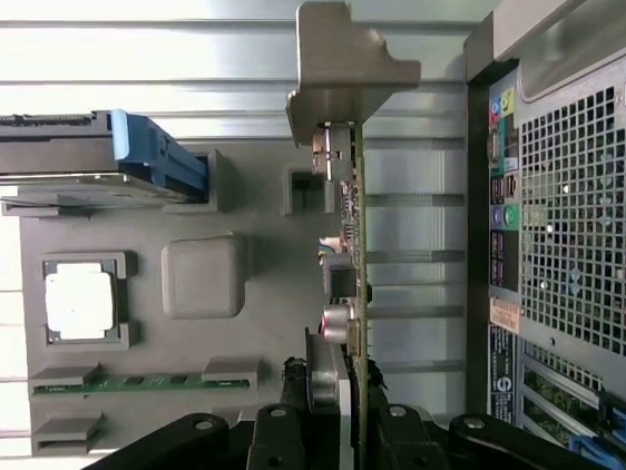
<question>What's the camera depth reading for the silver bracket at (340,69)?
A: 6.1 inches B: 3.9 inches</question>
<answer>B</answer>
<question>How far is the silver bracket at (340,69) away from the hard drive at (77,156)?
A: 3.9 inches B: 8.3 inches C: 17.8 inches</question>
<answer>A</answer>
<question>Compared with the surface at (127,153), is the surface at (105,240) farther from the camera?
A: Yes B: No</question>
<answer>A</answer>
<question>I want to know how far the surface at (127,153) is from the surface at (188,241).
A: 1.5 inches B: 1.0 inches</question>
<answer>A</answer>
<question>How far is the surface at (219,72) located from the surface at (103,387)?
A: 12.4 inches B: 8.7 inches</question>
<answer>B</answer>
<question>Estimate how far from the lens the hard drive at (77,156) is.
A: 5.8 inches B: 3.1 inches C: 1.6 inches D: 10.9 inches</question>
<answer>A</answer>
<question>How far does the surface at (348,393) lie from the point of view of this shot?
A: 2.9 inches B: 4.7 inches</question>
<answer>B</answer>
